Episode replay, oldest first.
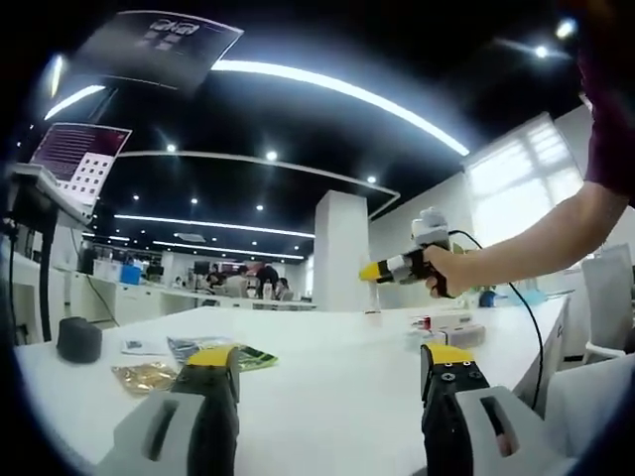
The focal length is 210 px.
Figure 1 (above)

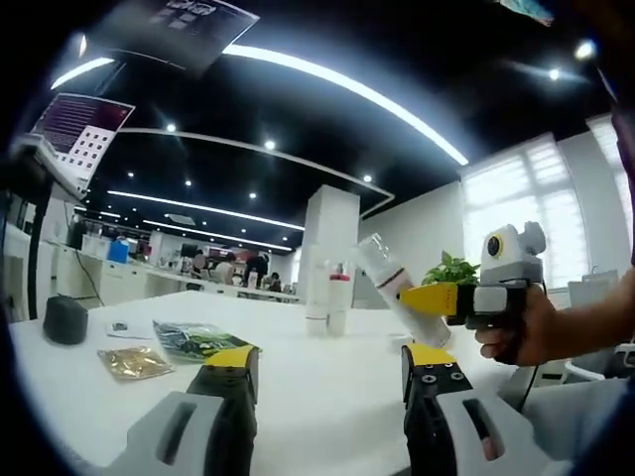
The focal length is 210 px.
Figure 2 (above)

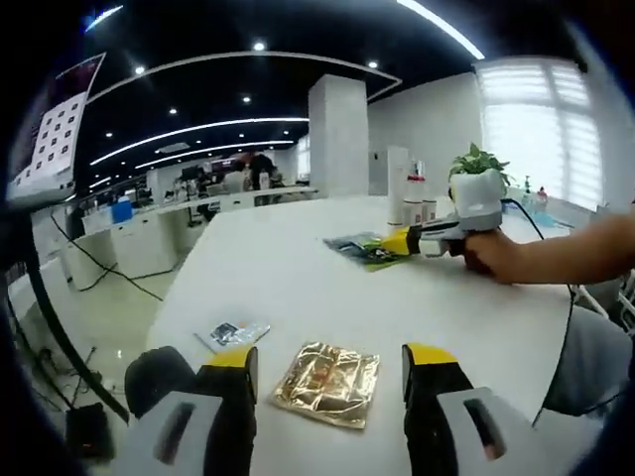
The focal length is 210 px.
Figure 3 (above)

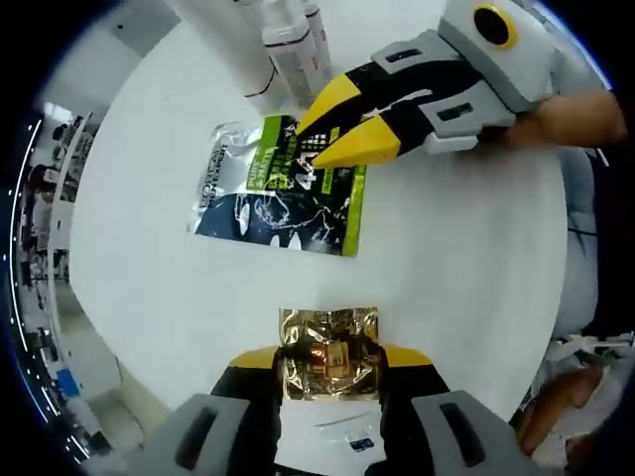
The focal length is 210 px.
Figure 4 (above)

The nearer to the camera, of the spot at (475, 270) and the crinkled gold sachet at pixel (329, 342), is the crinkled gold sachet at pixel (329, 342).
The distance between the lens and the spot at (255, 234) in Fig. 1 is 521.7 cm.
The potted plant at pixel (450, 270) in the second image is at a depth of 102.1 cm.
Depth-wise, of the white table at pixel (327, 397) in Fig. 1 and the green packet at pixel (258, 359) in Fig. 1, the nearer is the white table.
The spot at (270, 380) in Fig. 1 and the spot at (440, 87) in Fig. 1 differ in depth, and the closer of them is the spot at (270, 380) in Fig. 1.
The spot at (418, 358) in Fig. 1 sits 23.1 cm from the camera.
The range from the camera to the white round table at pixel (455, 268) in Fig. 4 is 14.0 cm.
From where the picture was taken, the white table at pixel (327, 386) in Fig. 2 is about 16.1 cm away.
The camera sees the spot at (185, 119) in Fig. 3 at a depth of 294.6 cm.
